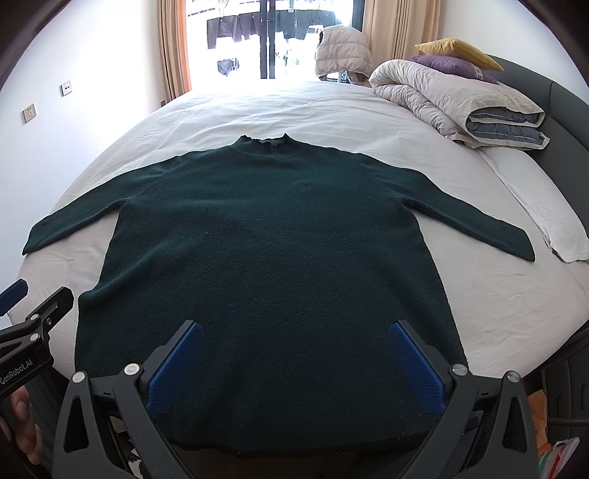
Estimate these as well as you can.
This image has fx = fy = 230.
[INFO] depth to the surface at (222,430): 5.7 inches
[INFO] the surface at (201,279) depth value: 9.3 inches
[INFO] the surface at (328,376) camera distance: 7.2 inches
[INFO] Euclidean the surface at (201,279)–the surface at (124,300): 4.2 inches
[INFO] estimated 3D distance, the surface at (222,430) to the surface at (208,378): 2.0 inches
